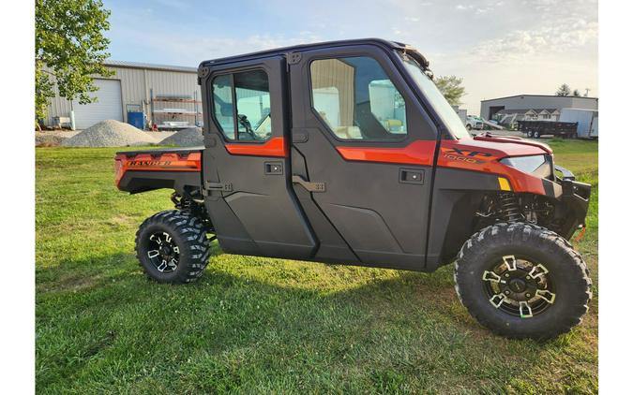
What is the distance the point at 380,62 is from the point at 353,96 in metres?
0.34

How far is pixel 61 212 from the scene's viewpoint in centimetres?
735

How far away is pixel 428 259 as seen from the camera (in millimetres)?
3322

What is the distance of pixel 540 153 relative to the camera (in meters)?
3.24

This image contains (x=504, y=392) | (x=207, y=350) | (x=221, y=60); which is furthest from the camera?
(x=221, y=60)

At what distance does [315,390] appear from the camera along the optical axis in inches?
99.2

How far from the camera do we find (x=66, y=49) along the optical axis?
1323 centimetres

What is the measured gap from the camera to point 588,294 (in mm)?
2805

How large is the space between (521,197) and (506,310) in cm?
96

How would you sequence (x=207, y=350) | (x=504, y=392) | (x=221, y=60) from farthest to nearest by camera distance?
(x=221, y=60) → (x=207, y=350) → (x=504, y=392)

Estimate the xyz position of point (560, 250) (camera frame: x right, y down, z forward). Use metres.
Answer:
(1.74, 0.38, 2.85)

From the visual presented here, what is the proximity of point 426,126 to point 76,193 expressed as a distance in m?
8.61

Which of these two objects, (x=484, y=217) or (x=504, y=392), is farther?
(x=484, y=217)

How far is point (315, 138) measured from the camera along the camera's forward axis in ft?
11.3

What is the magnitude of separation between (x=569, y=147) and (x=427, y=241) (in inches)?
924

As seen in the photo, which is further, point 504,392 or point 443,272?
point 443,272

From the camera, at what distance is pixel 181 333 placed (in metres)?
3.20

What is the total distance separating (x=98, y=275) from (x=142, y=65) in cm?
3853

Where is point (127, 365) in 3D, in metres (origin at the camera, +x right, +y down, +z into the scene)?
(-1.31, 1.17, 2.78)

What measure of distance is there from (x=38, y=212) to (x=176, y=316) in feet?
18.0

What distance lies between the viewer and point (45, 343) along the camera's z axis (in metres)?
3.09

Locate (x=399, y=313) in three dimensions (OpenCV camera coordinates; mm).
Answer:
(736, 1021, 3535)

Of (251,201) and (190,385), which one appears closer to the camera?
(190,385)
